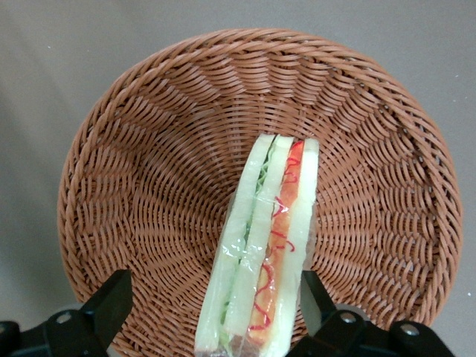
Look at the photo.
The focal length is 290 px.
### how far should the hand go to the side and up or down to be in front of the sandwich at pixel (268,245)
2.8 cm to the right, 1.5 cm up

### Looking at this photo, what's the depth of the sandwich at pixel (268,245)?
About 16.7 cm

